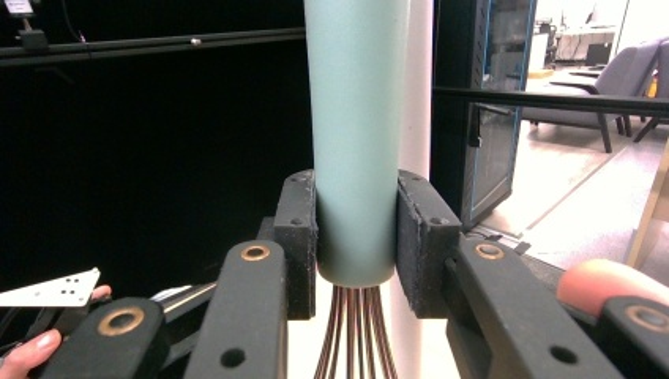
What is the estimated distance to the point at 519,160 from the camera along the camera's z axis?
2606mm

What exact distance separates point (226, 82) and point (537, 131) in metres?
3.045

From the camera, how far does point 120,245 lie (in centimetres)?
104.5

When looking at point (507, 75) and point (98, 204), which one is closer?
point (98, 204)

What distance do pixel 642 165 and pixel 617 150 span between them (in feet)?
1.036

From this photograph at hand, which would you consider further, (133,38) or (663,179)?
(663,179)

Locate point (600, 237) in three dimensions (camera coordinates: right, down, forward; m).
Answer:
(1.273, 0.232, 1.622)

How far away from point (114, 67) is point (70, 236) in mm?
486

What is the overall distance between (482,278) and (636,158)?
3143 millimetres

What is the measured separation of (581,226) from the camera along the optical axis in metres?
1.719

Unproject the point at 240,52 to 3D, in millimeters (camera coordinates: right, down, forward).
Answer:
(-297, -435, 1093)

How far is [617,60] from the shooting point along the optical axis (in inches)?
97.76

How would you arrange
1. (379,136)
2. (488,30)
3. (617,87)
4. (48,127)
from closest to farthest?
1. (379,136)
2. (48,127)
3. (488,30)
4. (617,87)

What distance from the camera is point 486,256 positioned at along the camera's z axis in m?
0.070

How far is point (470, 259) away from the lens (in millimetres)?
69

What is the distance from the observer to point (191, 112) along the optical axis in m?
1.057

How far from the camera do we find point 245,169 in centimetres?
121.8
